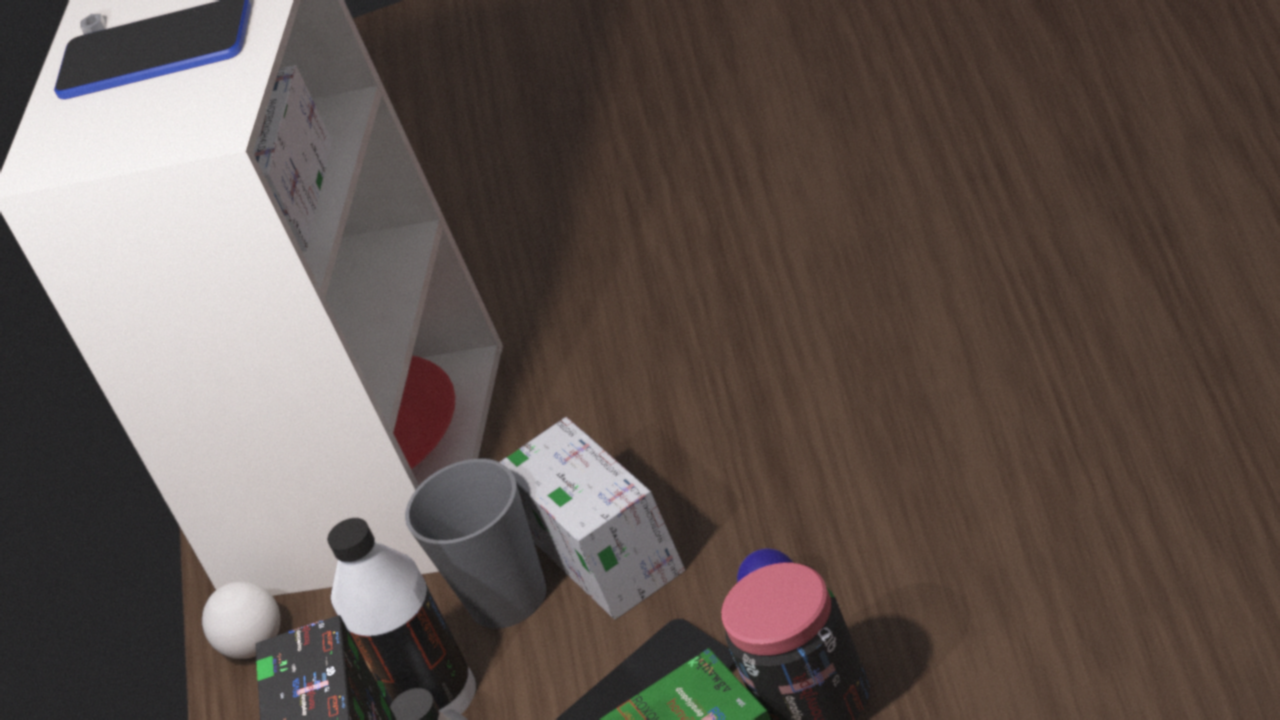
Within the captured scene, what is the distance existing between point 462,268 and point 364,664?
2.028 feet

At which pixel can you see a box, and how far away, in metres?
[593,518], 2.354 metres

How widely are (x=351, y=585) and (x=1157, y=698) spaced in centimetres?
54.8

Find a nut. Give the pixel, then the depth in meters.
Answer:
[92, 23], 2.417 meters

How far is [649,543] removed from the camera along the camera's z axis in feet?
7.803

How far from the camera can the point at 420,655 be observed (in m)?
2.328

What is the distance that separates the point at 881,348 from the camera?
2520mm

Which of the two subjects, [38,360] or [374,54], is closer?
[374,54]

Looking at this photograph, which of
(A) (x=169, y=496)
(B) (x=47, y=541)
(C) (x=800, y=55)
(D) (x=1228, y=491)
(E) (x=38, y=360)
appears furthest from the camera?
(E) (x=38, y=360)

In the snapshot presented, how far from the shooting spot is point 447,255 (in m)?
2.596

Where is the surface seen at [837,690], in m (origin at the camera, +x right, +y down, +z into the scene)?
(0.130, 0.217, 2.218)

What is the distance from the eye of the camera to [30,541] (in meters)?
3.835

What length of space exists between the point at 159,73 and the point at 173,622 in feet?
4.631

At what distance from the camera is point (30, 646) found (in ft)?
12.131

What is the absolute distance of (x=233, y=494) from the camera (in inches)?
96.90

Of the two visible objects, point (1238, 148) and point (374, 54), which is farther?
point (374, 54)

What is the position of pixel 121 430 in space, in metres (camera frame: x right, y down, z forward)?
(-0.605, 0.082, 3.936)

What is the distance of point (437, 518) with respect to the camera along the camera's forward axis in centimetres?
242.1

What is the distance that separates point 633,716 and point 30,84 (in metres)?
2.564
